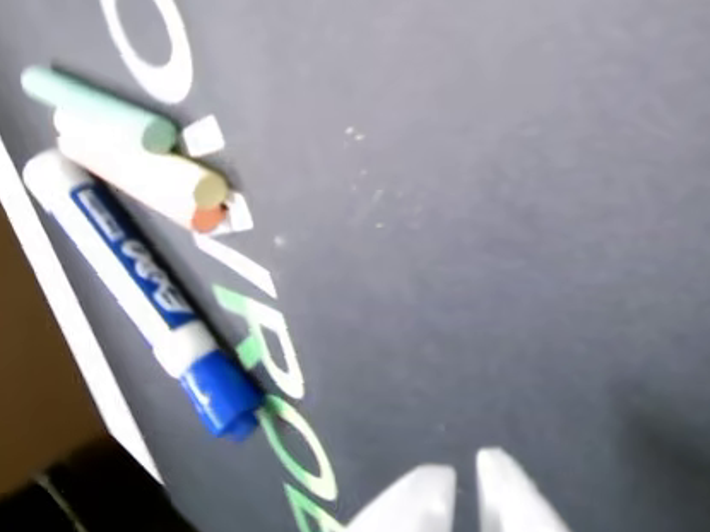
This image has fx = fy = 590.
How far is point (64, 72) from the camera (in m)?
0.195
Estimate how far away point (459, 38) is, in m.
0.084
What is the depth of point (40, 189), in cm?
20.6
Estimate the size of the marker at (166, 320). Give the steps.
True size ≈ 12.0 cm
Opposite edges: (42, 153), (250, 431)
Size in pixels = √((250 − 42)² + (431 − 153)²) = 347 px
